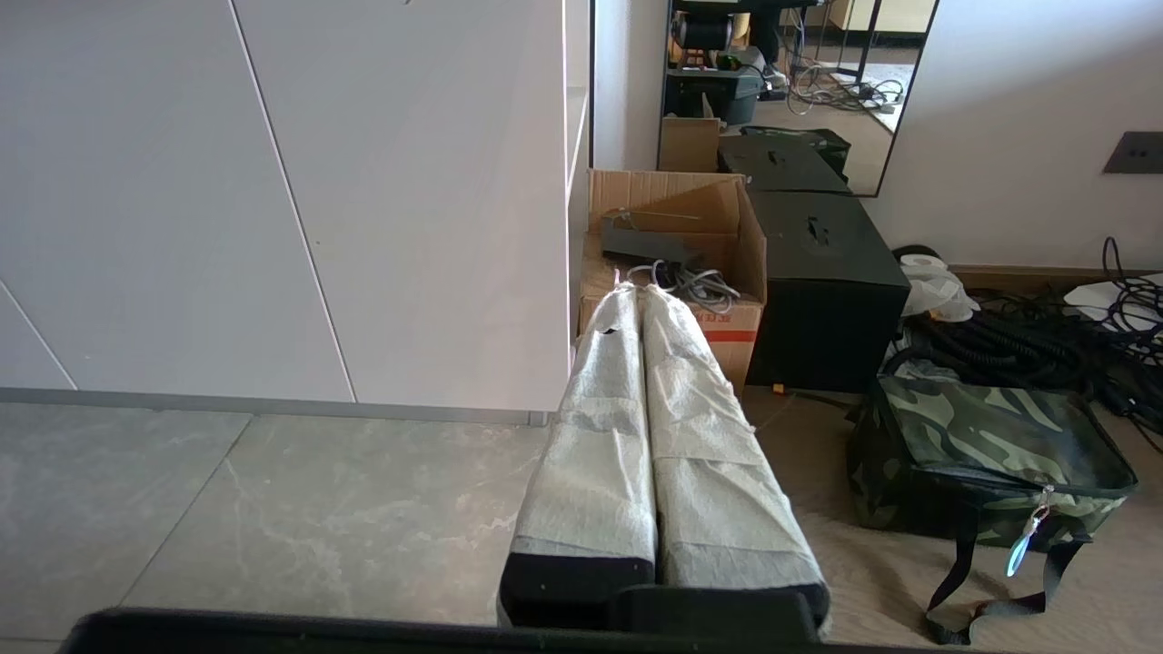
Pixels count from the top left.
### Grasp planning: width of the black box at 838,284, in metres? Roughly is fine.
0.23 m

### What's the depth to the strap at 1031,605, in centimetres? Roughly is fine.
80 cm

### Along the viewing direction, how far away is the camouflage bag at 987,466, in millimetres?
795 mm

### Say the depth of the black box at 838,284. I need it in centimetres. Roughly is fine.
101 cm

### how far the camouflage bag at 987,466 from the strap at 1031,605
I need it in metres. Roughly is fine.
0.20 m

